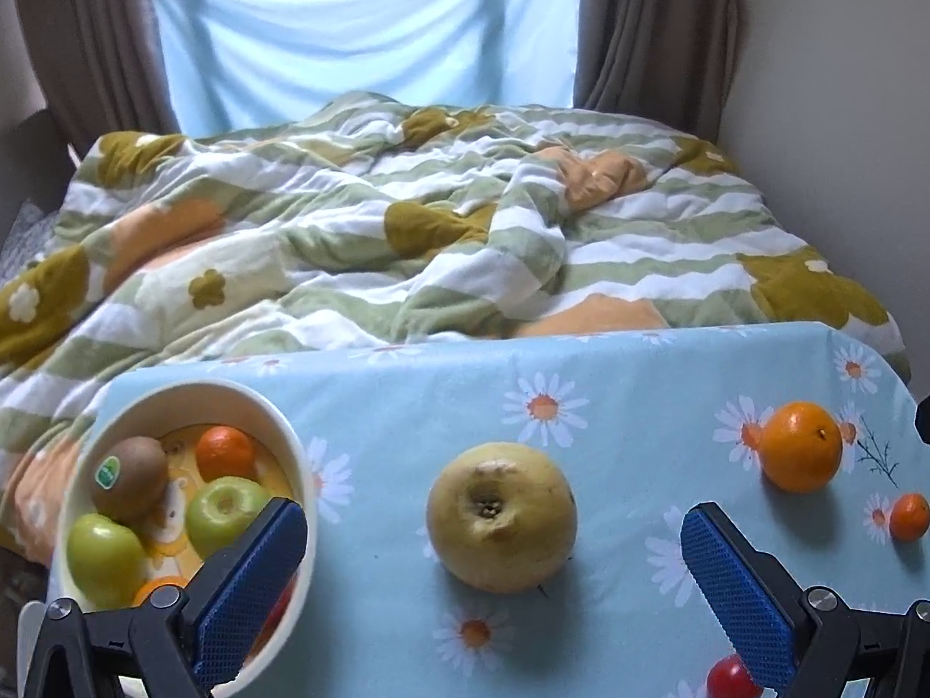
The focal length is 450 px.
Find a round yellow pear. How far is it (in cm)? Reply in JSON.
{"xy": [501, 505], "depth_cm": 17.9}
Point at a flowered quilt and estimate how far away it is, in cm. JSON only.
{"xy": [373, 222], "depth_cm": 62.0}
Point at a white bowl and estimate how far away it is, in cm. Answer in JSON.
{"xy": [165, 411], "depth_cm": 23.4}
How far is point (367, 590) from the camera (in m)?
0.204
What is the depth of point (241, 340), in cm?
49.9
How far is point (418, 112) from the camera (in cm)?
95.3
